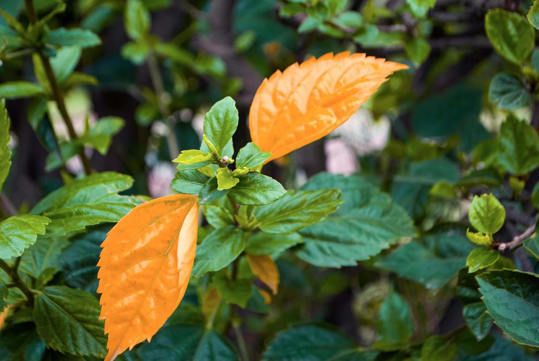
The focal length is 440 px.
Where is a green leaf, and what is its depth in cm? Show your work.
Position in the image: (353, 224)
Edge pixels: (295, 250), (398, 205)
Apparent size = √((398 - 295)² + (250 - 205)²) = 112 px
Physical size ≈ 6.3 cm
Distance from the camera = focal length · physical size / apparent size = 440 · 6.3 / 112 = 24.8 cm
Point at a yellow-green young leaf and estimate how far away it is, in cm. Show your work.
Position in the image: (510, 34)
Edge pixels: (490, 9), (527, 57)
Apparent size = √((527 - 490)² + (57 - 9)²) = 61 px
Physical size ≈ 3.2 cm
Distance from the camera = focal length · physical size / apparent size = 440 · 3.2 / 61 = 23.1 cm
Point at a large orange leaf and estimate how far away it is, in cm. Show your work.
Position in the image: (312, 98)
Edge pixels: (251, 133), (402, 64)
Apparent size = √((402 - 251)² + (133 - 64)²) = 166 px
Physical size ≈ 7.5 cm
Distance from the camera = focal length · physical size / apparent size = 440 · 7.5 / 166 = 19.9 cm
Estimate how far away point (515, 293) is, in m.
0.194
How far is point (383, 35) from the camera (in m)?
0.286
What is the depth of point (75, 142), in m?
0.282
